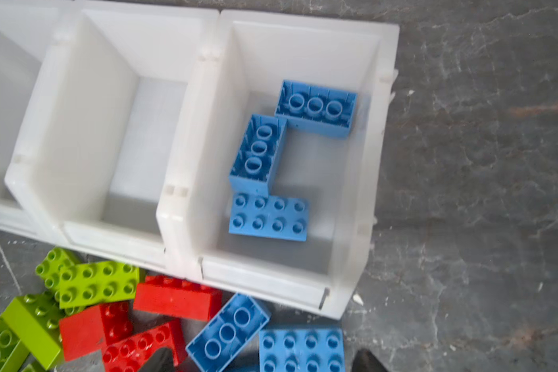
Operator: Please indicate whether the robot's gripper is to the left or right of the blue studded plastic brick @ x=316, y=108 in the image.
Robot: Left.
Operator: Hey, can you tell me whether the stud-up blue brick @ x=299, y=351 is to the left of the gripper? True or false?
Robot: False.
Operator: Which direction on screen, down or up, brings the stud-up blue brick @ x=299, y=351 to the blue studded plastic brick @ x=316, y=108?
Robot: Up.
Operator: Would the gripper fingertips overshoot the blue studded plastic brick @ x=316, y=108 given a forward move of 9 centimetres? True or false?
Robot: False.
